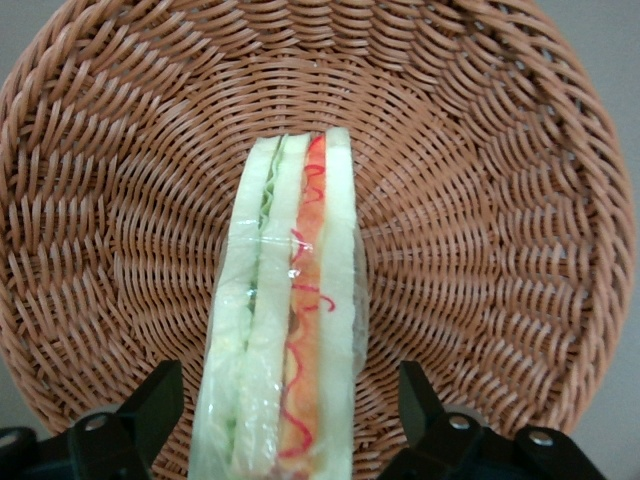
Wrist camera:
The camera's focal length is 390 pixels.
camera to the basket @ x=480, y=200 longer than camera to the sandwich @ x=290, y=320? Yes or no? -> yes
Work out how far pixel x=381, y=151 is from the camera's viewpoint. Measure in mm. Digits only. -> 200
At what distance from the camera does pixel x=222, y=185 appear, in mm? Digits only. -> 210
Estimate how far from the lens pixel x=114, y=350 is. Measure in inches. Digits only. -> 8.7
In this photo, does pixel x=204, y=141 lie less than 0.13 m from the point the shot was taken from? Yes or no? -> no
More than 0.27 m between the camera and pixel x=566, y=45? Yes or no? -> no
